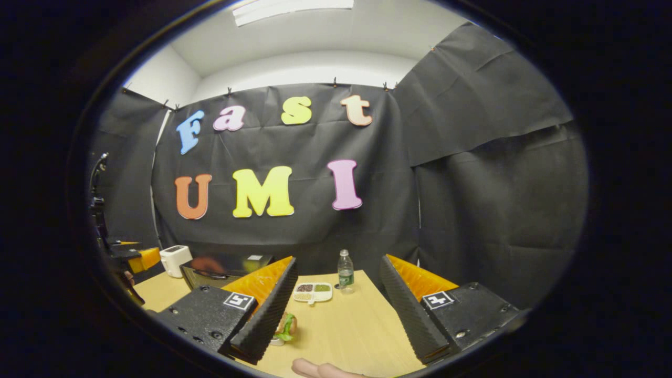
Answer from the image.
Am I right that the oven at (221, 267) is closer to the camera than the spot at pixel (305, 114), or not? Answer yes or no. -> yes
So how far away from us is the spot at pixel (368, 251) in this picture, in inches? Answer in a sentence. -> The camera sees the spot at pixel (368, 251) at a depth of 36.1 inches.
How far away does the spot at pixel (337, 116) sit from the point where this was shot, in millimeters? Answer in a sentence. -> The spot at pixel (337, 116) is at a depth of 994 millimeters.
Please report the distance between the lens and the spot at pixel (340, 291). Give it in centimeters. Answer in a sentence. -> The z-distance from the camera to the spot at pixel (340, 291) is 57.7 centimeters.
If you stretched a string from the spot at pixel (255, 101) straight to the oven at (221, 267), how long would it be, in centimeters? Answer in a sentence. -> Going straight from the spot at pixel (255, 101) to the oven at (221, 267) covers 114.7 centimeters.
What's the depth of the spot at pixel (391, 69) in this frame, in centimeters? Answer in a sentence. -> Along the camera's viewing axis, the spot at pixel (391, 69) is 117.9 centimeters out.
